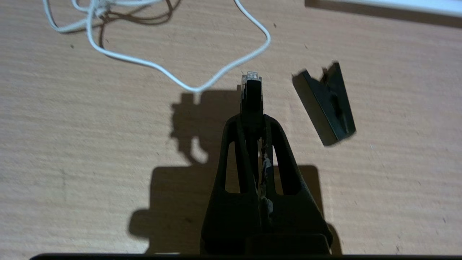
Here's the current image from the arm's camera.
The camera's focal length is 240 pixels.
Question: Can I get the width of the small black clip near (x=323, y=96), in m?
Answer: 0.03

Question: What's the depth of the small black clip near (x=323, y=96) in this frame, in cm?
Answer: 16

